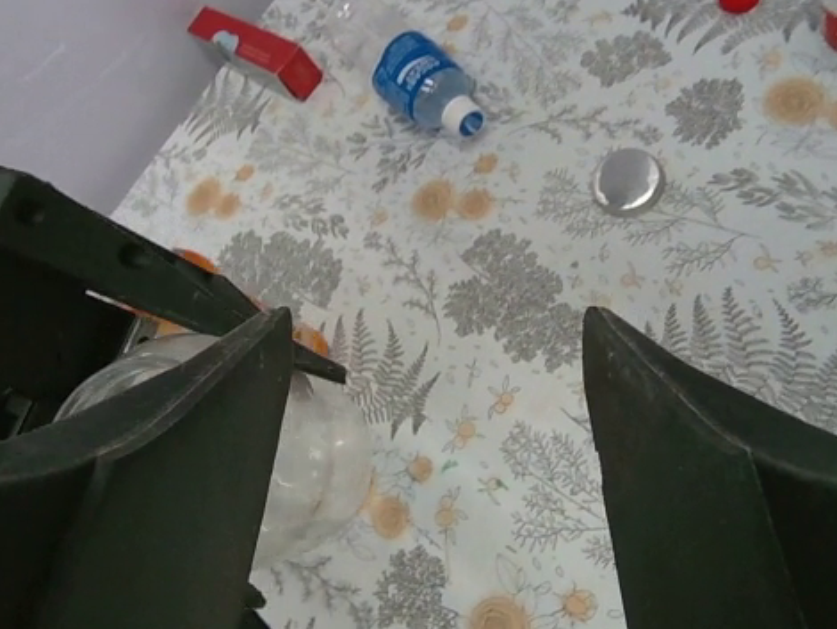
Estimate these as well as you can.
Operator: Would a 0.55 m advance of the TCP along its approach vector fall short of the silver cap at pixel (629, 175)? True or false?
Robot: False.
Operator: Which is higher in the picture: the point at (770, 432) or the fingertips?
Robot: In the picture, the fingertips appear higher than the point at (770, 432).
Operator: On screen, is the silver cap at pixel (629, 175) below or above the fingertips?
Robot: The silver cap at pixel (629, 175) appears above the fingertips in the picture.
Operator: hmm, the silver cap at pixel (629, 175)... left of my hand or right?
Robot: For the silver cap at pixel (629, 175), it's right.
